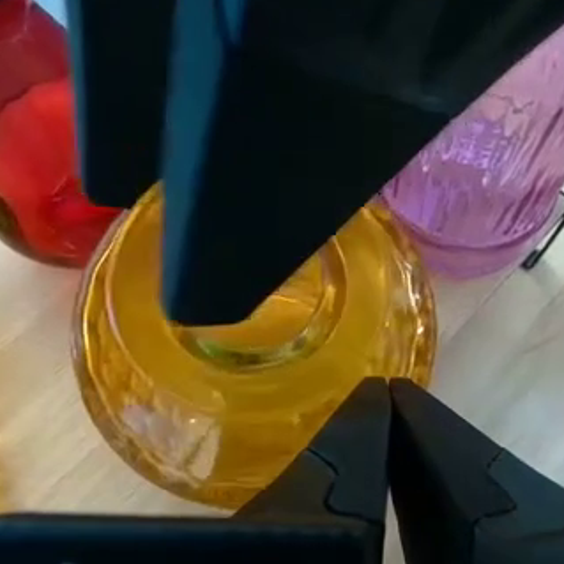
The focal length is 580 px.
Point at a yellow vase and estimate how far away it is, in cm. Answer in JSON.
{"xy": [213, 398], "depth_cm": 10.2}
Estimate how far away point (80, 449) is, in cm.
17.9
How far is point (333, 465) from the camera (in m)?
0.069
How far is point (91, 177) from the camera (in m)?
0.089
